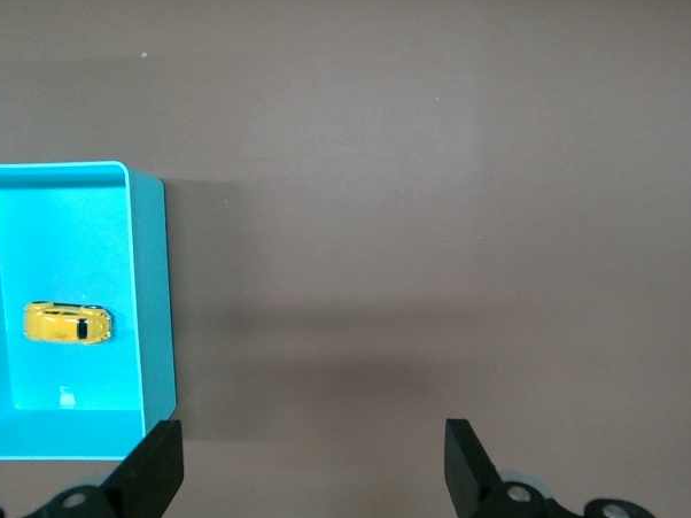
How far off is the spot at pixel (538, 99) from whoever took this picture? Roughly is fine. 0.52 metres
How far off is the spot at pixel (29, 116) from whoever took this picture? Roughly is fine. 0.54 metres
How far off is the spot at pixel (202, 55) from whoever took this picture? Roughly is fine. 0.53 metres
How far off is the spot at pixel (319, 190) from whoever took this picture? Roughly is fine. 0.54 metres
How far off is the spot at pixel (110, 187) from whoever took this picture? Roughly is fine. 0.55 metres
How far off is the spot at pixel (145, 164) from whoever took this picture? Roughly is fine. 0.54 metres
